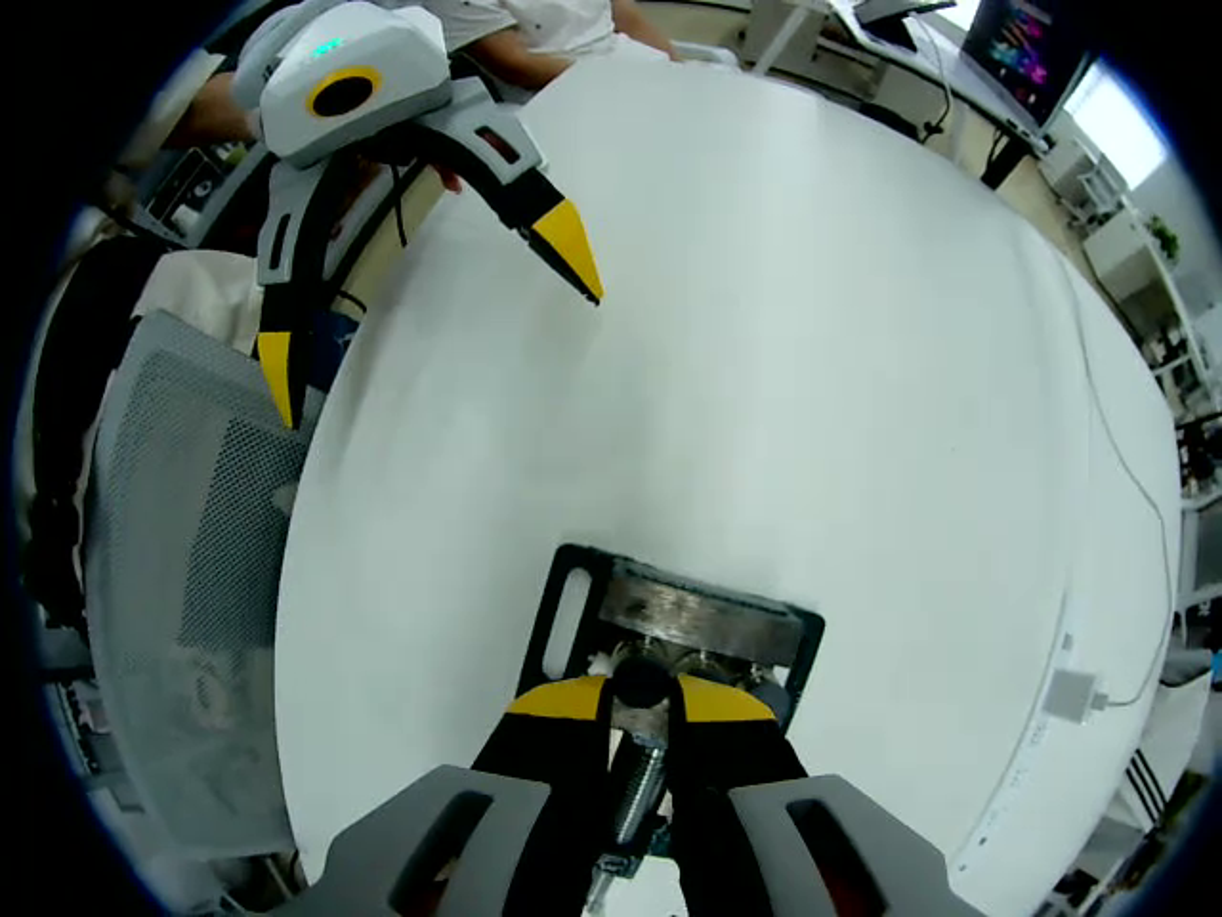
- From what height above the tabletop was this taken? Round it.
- 19 centimeters.
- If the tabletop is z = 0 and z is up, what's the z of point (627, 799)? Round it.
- 4 centimeters.
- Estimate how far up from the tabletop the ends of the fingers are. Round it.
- 6 centimeters.
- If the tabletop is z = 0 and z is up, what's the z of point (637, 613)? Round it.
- 4 centimeters.
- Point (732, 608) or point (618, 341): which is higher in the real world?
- Point (732, 608).
